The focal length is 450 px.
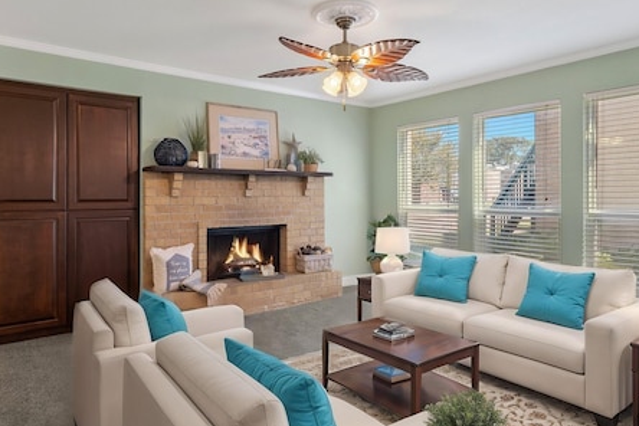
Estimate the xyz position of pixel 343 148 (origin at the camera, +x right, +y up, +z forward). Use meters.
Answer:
(0.34, 0.92, 6.49)

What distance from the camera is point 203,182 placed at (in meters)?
5.11

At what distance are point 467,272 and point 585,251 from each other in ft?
4.90

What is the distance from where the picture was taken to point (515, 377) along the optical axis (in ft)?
9.80

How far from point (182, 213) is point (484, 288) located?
318cm

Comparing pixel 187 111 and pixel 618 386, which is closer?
pixel 618 386

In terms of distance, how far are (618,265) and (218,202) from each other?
13.5 ft

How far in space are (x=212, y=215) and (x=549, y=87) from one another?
3.86m

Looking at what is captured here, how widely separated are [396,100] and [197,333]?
4.68 meters

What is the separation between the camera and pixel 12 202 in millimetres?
4073

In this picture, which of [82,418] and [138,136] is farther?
[138,136]

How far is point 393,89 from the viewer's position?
5.88 meters

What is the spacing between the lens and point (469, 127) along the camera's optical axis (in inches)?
213

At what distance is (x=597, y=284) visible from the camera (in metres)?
3.10

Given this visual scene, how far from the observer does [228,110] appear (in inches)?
211

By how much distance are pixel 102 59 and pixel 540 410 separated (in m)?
4.76

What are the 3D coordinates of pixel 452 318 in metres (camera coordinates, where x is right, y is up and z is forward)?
(0.99, -0.78, 3.36)

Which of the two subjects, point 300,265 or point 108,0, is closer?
point 108,0

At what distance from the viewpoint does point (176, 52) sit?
4.40 metres

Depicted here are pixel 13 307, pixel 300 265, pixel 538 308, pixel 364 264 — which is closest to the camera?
pixel 538 308

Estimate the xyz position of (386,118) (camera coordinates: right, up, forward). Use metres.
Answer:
(0.97, 1.37, 6.58)

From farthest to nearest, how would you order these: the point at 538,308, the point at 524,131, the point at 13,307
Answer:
1. the point at 524,131
2. the point at 13,307
3. the point at 538,308

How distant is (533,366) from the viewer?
289 cm
